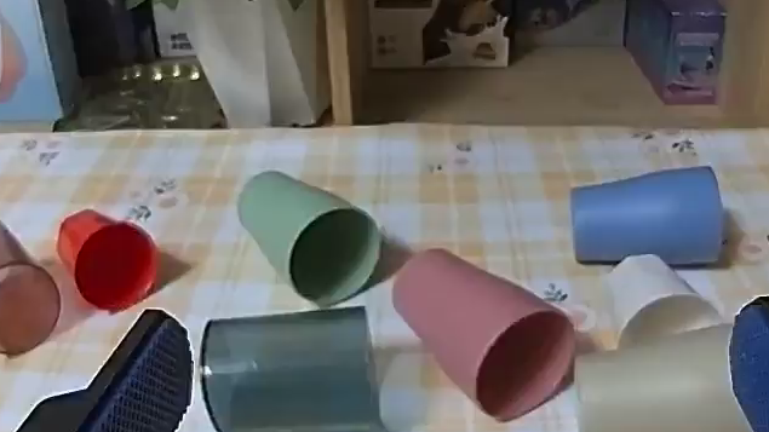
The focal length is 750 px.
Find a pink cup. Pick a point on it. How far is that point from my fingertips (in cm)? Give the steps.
Where the fingertips would meet: pixel (459, 330), depth ≈ 12.9 cm
Pink cup: pixel (486, 332), depth ≈ 38.3 cm
Forward = object depth − fingertip depth = 38.3 − 12.9 = 25.4 cm
Right of the fingertips ≈ 1.6 cm
Down from the fingertips ≈ 7.3 cm
Total distance = √(forward² + right² + down²) = √(25.4² + 1.6² + 7.3²) = 26.5 cm
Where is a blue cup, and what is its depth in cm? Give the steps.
Pixel: (646, 213)
Edges: (572, 226), (729, 214)
Size in the image = √((729 − 572)² + (226 − 214)²) = 157 px
Physical size ≈ 11.2 cm
Distance from the camera = focal length × physical size ÷ size in the image = 750 × 11.2 ÷ 157 = 53.5 cm
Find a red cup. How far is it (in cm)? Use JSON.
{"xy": [107, 259], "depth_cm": 48.3}
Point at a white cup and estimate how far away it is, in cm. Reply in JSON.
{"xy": [655, 298], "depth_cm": 41.4}
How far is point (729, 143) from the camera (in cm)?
71.0
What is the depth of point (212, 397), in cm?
36.2
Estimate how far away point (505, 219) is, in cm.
59.5
